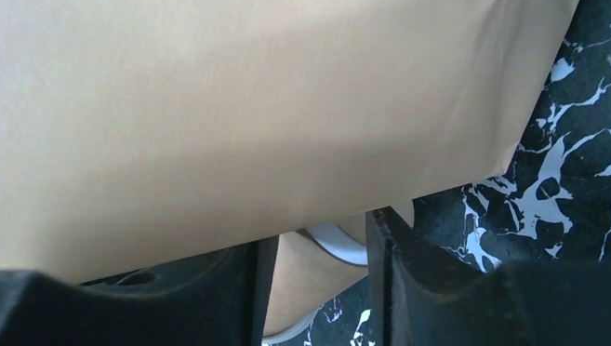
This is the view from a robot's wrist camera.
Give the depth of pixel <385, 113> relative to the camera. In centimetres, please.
9.9 centimeters
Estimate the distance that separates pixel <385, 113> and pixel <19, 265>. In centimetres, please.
8.3 centimeters
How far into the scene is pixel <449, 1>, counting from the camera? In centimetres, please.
9.1 centimeters
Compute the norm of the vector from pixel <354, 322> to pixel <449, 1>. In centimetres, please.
19.9 centimeters
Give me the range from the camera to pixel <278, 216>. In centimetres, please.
10.2 centimeters
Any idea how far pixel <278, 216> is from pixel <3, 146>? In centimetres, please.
5.6 centimeters
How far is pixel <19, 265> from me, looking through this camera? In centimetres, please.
8.2 centimeters
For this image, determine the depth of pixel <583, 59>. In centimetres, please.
11.9 centimeters
